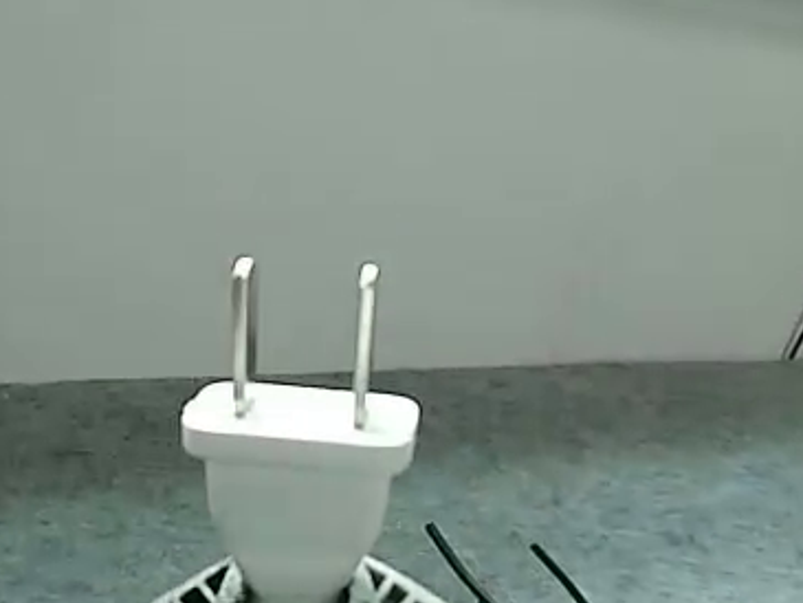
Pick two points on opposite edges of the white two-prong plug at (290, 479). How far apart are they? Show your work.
Actual size ≈ 2.3 cm
Endpoints: (184, 442), (383, 512)
Apparent size = √((383 − 184)² + (512 − 442)²) = 211 px
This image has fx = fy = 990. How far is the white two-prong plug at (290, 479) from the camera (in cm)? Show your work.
Depth = focal length × actual size ÷ apparent size = 990 × 2.3 ÷ 211 = 10.8 cm
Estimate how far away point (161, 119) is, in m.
0.44
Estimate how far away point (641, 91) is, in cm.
53.4
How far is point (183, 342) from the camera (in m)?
0.50
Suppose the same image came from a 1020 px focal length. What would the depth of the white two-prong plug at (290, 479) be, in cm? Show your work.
Depth = focal length × actual size ÷ apparent size = 1020 × 2.3 ÷ 211 = 11.1 cm
